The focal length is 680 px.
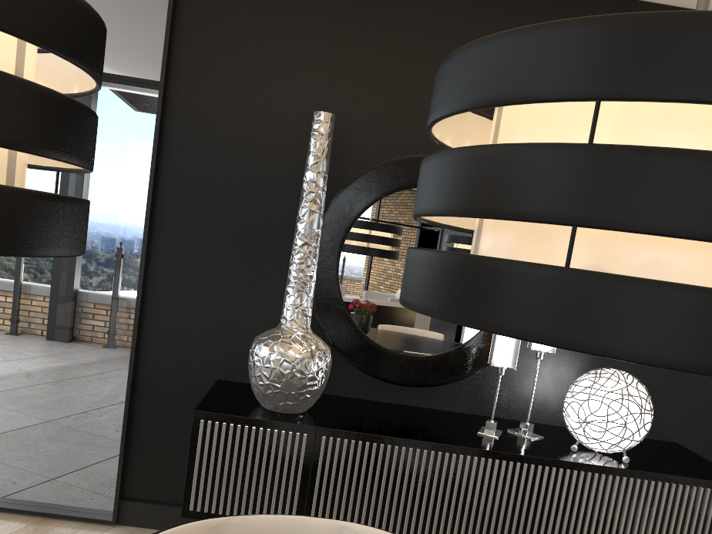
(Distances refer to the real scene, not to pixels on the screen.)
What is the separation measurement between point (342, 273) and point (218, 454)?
102cm

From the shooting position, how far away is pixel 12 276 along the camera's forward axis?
121 inches

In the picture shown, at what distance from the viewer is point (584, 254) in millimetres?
613

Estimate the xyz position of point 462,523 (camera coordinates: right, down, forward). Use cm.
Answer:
(42, 102, 262)

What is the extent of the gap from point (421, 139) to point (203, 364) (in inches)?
56.8

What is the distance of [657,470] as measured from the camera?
270 cm

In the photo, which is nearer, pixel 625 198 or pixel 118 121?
pixel 625 198

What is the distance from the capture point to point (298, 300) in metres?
2.73

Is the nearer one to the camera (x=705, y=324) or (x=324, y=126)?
(x=705, y=324)

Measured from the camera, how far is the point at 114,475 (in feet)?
10.3

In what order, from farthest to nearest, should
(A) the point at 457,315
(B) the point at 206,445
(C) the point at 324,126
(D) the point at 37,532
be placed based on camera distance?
1. (D) the point at 37,532
2. (C) the point at 324,126
3. (B) the point at 206,445
4. (A) the point at 457,315

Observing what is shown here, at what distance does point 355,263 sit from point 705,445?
6.31 ft

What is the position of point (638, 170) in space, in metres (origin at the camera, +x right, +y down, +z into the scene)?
(0.21, -0.07, 0.53)

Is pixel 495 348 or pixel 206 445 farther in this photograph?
pixel 495 348

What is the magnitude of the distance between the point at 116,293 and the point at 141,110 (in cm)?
83

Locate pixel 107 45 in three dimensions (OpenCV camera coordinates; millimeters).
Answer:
(-1091, -968, 3067)

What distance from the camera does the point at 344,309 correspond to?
3.14 meters

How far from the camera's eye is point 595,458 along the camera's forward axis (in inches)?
108

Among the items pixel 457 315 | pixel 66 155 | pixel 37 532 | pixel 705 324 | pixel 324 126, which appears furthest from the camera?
pixel 37 532

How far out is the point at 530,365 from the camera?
3223 mm

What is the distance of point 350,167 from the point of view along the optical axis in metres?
3.15

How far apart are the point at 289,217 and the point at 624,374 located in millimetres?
1595

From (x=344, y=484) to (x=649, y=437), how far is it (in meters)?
1.61
